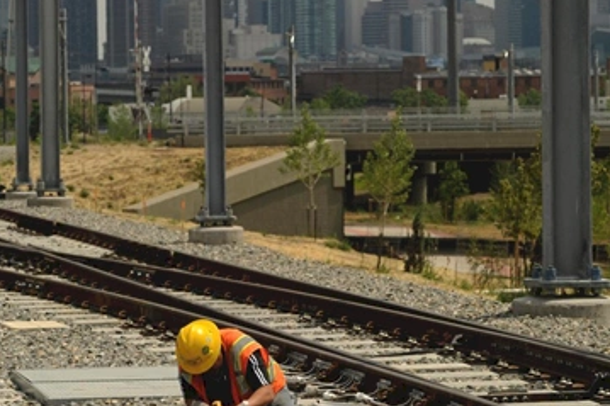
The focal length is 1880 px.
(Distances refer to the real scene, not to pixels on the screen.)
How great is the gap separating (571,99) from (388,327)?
356 cm

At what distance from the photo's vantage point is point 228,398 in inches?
430

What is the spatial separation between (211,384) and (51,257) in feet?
48.2

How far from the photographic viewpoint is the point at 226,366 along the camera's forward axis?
35.9 ft

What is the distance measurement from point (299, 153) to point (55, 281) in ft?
137

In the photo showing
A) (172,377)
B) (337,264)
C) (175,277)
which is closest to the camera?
(172,377)

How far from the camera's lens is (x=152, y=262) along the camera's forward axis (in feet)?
86.5

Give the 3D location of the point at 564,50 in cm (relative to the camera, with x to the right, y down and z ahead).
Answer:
(268, -158, 1942)

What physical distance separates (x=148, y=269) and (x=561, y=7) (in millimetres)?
6954

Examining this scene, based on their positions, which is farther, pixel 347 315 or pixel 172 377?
pixel 347 315

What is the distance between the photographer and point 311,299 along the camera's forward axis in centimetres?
1917

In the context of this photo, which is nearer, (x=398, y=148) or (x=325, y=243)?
(x=325, y=243)

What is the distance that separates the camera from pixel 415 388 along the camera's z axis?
41.3 feet

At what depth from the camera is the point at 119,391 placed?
43.0ft

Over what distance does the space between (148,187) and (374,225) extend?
2194 cm

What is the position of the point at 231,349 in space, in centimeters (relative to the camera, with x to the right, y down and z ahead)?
(-43, 85, 1092)

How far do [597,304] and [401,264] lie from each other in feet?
55.7

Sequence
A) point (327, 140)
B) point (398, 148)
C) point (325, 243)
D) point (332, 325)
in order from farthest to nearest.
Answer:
point (327, 140) > point (398, 148) > point (325, 243) > point (332, 325)

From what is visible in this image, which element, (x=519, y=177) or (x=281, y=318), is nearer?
(x=281, y=318)

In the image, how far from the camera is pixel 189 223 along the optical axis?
40062mm

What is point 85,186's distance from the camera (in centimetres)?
5789

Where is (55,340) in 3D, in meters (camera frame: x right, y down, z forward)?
(-2.23, 1.23, 16.76)

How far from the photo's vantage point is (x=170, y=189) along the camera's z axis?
58204mm
